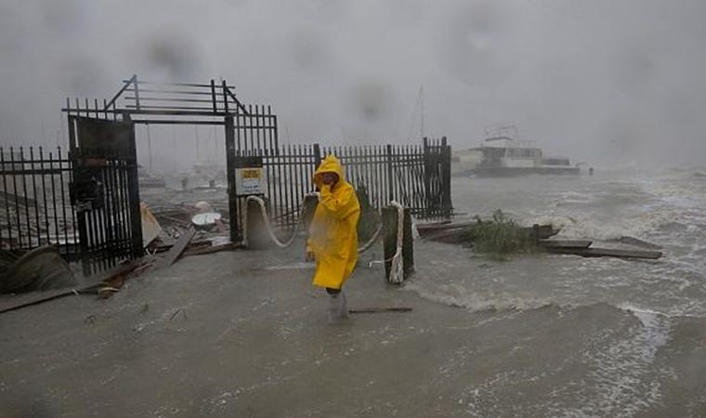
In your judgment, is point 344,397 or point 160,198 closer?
point 344,397

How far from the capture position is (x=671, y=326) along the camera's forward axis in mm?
4855

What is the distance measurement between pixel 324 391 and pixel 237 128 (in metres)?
7.60

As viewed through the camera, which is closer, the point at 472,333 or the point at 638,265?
the point at 472,333

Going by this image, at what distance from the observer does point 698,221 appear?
13711mm

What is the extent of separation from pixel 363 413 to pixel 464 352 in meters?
1.36

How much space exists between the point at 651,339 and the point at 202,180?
205ft

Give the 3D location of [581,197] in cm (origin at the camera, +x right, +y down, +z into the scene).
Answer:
(1171, -60, 2630)

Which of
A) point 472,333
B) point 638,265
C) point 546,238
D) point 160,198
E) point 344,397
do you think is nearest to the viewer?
point 344,397

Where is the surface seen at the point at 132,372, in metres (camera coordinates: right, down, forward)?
(-1.80, 1.34, 4.18)

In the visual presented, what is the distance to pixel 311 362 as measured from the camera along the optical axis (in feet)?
14.0

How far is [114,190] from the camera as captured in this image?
27.5 feet

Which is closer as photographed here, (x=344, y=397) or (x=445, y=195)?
(x=344, y=397)

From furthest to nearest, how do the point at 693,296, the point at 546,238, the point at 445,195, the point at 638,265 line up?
the point at 445,195
the point at 546,238
the point at 638,265
the point at 693,296

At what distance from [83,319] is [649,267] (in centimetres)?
773

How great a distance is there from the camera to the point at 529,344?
4508mm

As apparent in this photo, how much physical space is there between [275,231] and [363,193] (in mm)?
2306

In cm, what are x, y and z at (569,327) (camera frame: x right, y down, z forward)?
(208, 114, 491)

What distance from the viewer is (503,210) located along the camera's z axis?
65.2ft

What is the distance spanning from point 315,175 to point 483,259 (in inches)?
178

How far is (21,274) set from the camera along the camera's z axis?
7.09 m

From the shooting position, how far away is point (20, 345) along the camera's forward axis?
197 inches

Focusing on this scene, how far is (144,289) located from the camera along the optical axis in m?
7.08
